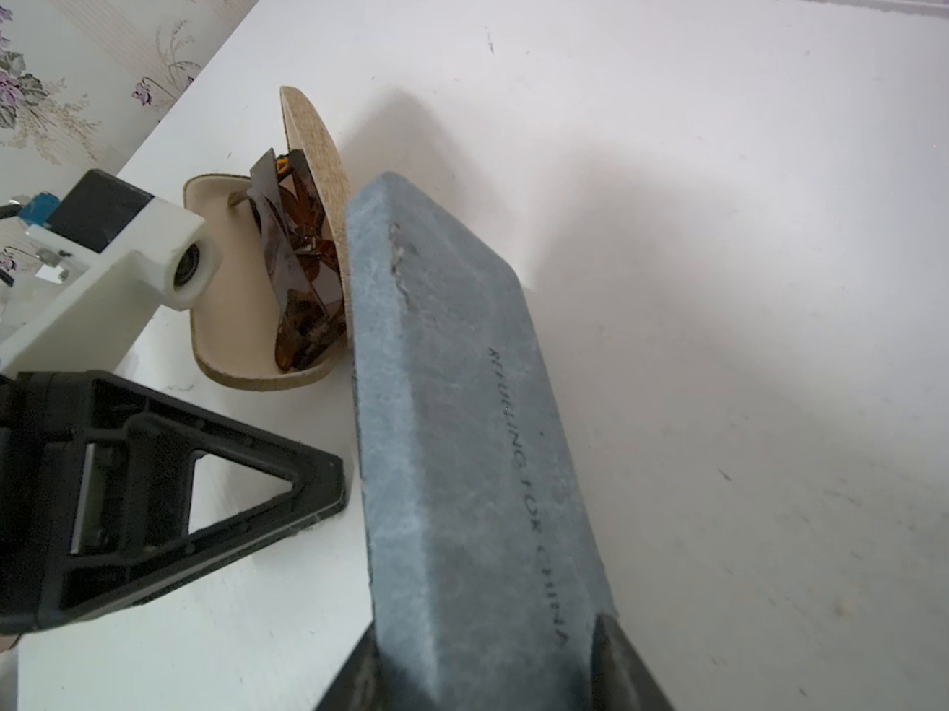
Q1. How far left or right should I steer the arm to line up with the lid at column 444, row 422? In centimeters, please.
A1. 0.8 cm to the left

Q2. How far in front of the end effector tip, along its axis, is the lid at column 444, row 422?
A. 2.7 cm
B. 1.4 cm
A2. A

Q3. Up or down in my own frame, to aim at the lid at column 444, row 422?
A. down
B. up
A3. B

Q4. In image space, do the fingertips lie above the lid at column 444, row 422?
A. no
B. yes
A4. A

